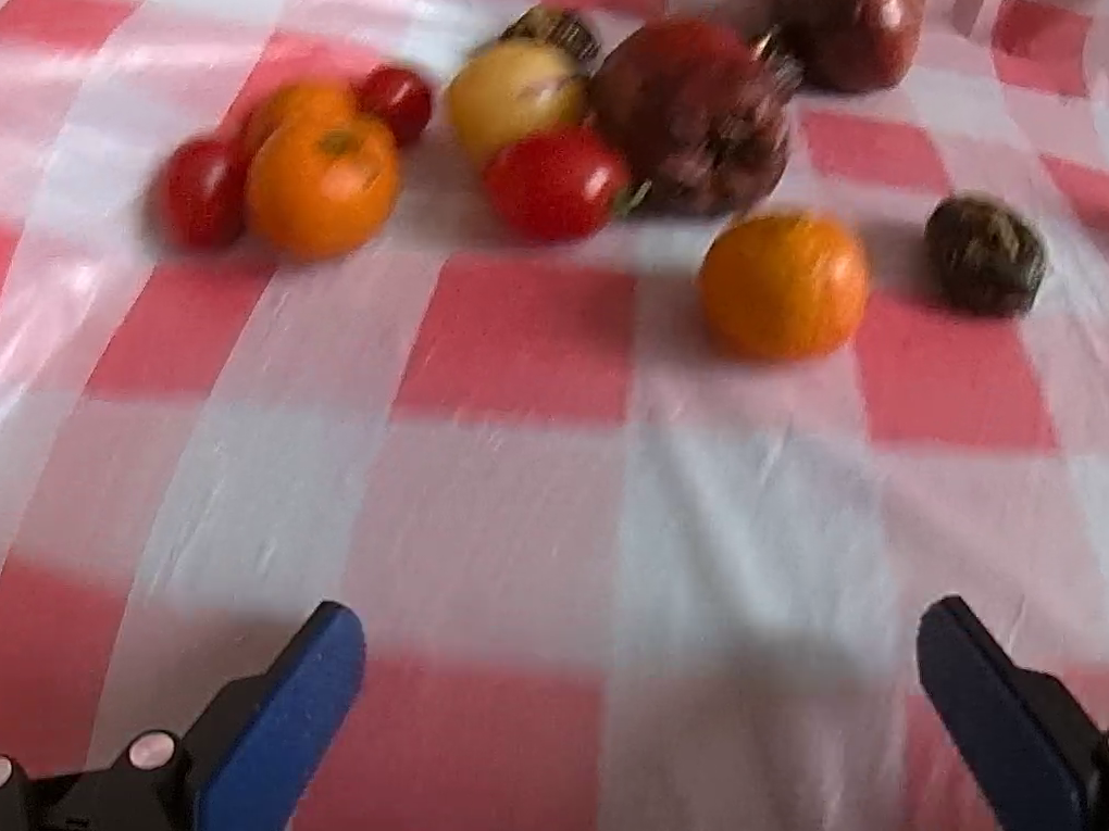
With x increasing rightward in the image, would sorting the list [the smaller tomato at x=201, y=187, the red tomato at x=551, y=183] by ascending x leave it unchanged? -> yes
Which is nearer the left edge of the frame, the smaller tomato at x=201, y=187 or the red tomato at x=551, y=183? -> the smaller tomato
